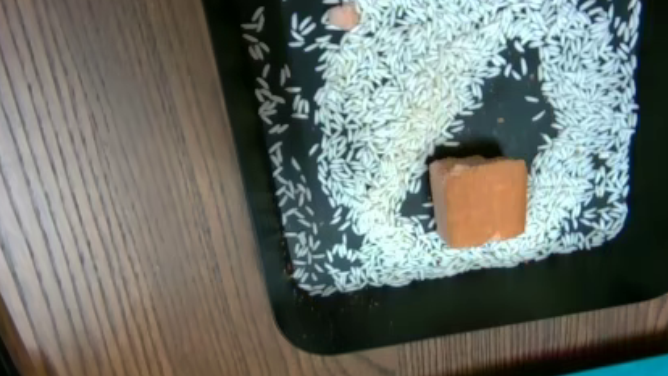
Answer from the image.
If the black tray at (620, 273) were dragged vertically to the bottom of the photo, would the bottom-right quarter contain it?
Yes

Going by the picture, should the small orange food cube at (480, 188) be shifted left or right to make it less off-centre?
Left

Which vertical rule-of-thirds line is the small orange food cube at (480, 188) nearer to: right or left?
Right

